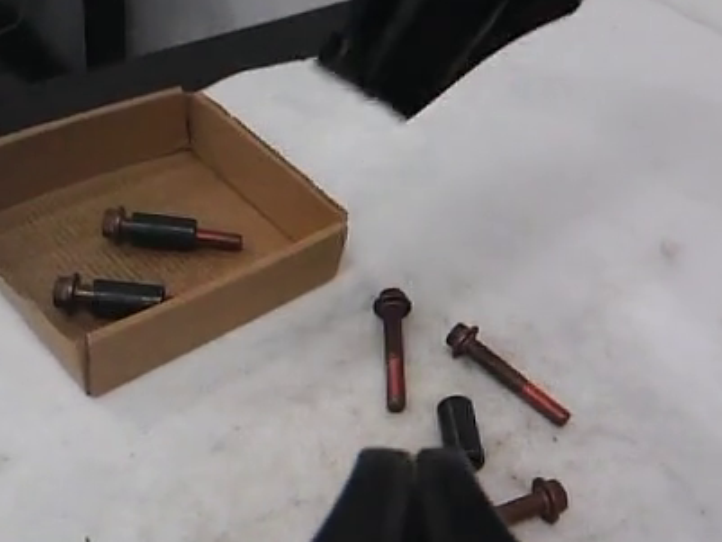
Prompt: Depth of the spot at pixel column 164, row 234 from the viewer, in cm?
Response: Around 48.7 centimeters

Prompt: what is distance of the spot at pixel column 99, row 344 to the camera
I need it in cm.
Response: Around 39.6 centimeters

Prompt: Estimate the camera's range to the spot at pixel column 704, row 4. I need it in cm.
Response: Around 80.5 centimeters

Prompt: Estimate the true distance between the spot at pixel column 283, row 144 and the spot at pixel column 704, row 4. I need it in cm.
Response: Around 45.1 centimeters

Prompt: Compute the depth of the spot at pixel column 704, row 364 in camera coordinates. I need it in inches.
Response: Around 19.3 inches

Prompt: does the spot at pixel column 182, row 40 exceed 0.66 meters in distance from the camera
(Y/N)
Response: Y

